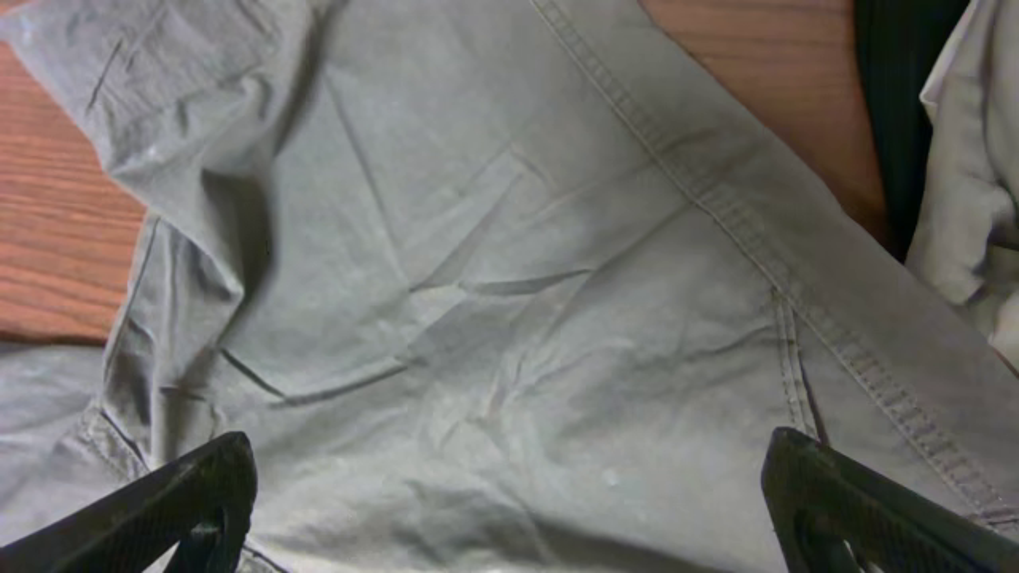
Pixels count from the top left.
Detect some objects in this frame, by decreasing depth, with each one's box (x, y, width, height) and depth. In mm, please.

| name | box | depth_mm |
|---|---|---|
| black cloth | [855, 0, 113, 258] | 235 |
| beige cloth | [908, 0, 111, 364] | 195 |

